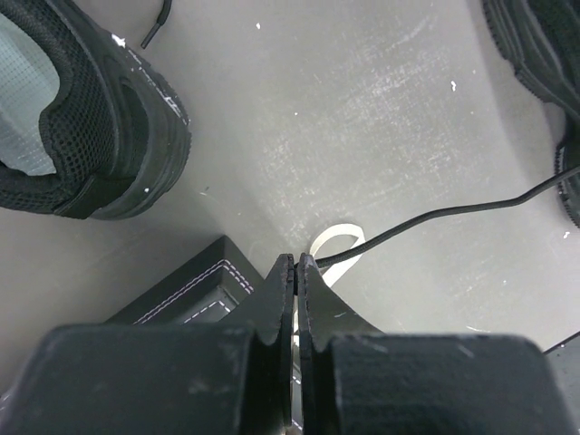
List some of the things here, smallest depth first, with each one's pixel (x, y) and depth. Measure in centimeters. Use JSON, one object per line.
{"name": "black shoe", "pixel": [88, 127], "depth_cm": 12.5}
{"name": "black box", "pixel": [206, 288], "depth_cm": 19.2}
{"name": "black shoe", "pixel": [540, 39], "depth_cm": 21.5}
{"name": "white ribbon loop", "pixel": [335, 272], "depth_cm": 27.4}

